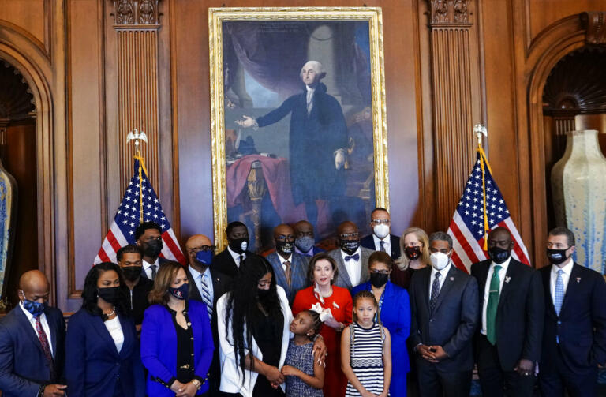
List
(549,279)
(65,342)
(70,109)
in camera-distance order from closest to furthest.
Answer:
1. (65,342)
2. (549,279)
3. (70,109)

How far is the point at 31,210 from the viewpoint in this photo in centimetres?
808

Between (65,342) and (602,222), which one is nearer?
(65,342)

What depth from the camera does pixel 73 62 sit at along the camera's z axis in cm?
757

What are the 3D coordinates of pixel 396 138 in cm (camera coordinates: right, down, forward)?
(110, -70, 784)

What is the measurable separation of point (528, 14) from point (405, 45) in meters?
1.51

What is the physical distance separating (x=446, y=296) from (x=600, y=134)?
14.0ft

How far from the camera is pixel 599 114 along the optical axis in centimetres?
857

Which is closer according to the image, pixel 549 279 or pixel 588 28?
pixel 549 279

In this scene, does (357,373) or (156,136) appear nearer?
(357,373)

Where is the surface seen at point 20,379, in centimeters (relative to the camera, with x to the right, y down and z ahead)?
(-201, 128, 476)

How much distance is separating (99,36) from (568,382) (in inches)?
236

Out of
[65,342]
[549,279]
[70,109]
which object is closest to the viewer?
[65,342]

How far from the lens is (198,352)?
16.7ft

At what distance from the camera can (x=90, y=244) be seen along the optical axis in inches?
296

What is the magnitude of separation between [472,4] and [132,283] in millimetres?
5125

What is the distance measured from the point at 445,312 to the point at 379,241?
1.38m

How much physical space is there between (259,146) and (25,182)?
2.94 metres

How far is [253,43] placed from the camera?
7.76 metres

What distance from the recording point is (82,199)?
7520 millimetres

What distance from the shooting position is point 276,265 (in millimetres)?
6363

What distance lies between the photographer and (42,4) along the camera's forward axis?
760 cm

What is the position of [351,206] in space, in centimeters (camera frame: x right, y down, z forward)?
(56, 9, 772)
